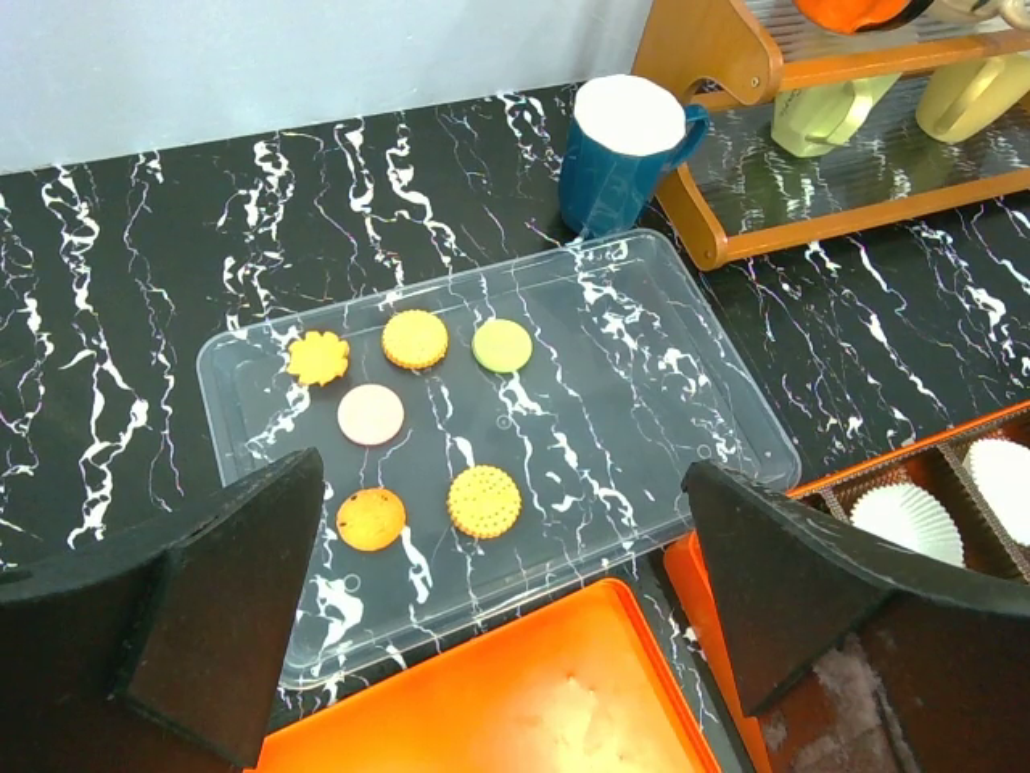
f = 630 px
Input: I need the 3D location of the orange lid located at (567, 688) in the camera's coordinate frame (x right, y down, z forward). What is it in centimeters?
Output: [3.0, 18.1, 38.1]
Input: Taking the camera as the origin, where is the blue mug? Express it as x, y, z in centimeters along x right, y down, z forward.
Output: [8.1, -18.3, 44.2]
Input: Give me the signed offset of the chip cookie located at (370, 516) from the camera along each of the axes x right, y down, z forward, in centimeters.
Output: [-9.5, 8.0, 40.6]
